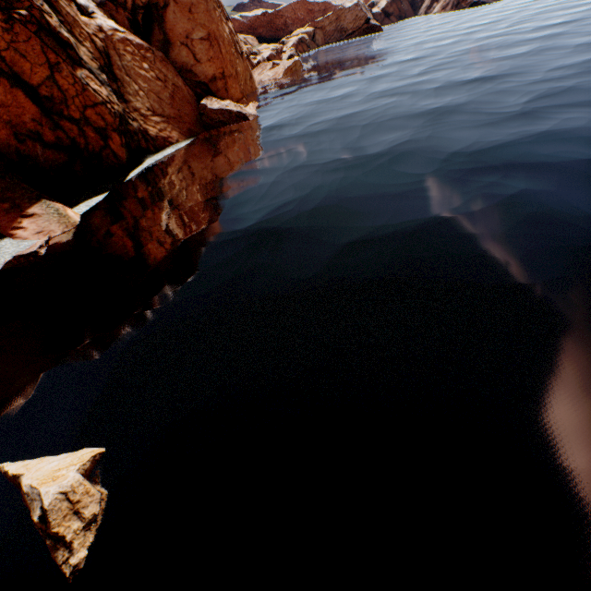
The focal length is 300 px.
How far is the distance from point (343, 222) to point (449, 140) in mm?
10412

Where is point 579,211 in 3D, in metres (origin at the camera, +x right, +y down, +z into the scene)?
(10.47, -3.12, 10.90)

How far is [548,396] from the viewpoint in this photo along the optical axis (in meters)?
6.57

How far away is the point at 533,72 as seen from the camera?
25.3 metres

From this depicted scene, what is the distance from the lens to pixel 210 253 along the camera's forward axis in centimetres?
1384

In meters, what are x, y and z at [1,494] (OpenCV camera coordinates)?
(-7.32, 4.95, 7.36)

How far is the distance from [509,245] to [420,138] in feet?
40.8

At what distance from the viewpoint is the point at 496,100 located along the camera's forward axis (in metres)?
21.9

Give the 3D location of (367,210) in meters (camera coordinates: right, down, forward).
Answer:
(3.38, -4.03, 13.95)

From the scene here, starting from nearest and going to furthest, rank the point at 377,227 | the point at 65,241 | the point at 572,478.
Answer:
the point at 572,478
the point at 377,227
the point at 65,241

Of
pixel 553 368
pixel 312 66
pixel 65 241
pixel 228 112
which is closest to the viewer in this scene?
pixel 553 368

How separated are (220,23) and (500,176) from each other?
1659 inches

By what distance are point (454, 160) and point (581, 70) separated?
18.6m

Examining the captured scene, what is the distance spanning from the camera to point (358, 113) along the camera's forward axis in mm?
26656

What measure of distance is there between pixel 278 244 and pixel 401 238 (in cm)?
520

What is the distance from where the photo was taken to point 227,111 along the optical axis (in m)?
32.8

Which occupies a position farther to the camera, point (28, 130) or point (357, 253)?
point (28, 130)

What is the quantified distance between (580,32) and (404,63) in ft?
61.8

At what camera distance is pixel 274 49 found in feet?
251

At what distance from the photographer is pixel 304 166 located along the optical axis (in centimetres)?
1961

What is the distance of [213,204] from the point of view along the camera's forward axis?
17906mm

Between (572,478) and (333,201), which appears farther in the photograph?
(333,201)
